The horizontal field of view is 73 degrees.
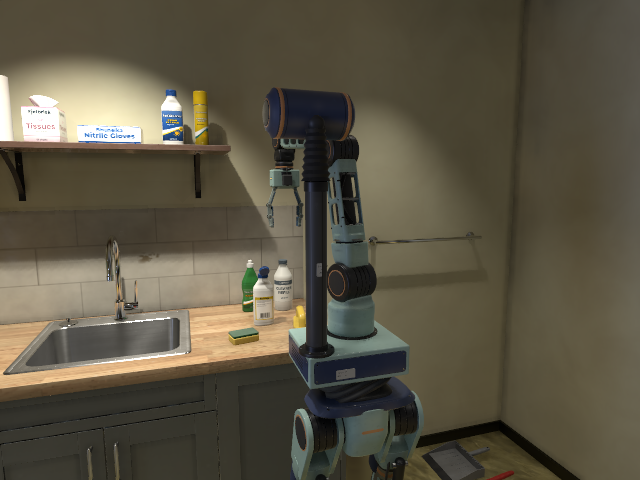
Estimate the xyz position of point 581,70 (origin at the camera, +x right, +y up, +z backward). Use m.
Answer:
(1.181, 0.766, -1.953)

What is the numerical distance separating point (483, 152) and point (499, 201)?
0.287m

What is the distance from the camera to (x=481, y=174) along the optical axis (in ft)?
7.570

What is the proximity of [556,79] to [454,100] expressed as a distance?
47.4cm

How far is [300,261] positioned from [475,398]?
1352 millimetres

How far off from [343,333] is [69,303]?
1257mm

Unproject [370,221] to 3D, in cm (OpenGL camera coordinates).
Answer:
(25.1, 9.2, -214.7)

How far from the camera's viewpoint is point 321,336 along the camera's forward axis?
1048mm

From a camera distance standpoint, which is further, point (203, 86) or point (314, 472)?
point (203, 86)

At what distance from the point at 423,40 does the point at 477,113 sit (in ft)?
1.535

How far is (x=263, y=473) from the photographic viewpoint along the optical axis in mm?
1521

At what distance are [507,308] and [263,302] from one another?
1.524 metres

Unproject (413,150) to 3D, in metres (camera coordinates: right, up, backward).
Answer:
(0.469, 0.449, -2.168)

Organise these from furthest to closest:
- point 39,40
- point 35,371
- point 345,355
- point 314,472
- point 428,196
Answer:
point 428,196 > point 39,40 > point 35,371 > point 314,472 > point 345,355

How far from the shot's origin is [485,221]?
2354 millimetres

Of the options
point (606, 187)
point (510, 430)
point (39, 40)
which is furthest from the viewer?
point (510, 430)

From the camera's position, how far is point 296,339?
1156 millimetres

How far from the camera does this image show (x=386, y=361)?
1094 mm

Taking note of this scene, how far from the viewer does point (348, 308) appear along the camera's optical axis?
1147 mm

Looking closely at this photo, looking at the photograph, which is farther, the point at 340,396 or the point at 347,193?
the point at 347,193

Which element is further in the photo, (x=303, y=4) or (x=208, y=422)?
(x=303, y=4)

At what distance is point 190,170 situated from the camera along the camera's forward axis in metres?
1.859

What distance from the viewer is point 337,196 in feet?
3.804
